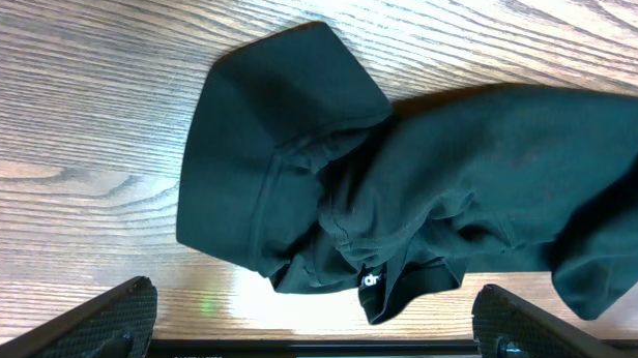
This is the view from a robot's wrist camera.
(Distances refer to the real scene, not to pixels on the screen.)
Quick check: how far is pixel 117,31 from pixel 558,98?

26.9 cm

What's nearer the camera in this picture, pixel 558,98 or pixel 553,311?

pixel 558,98

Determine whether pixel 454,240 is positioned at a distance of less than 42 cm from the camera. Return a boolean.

true

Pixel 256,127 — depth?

21.0 cm

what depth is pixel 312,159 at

20.2 cm

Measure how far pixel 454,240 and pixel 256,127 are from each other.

16.5 cm

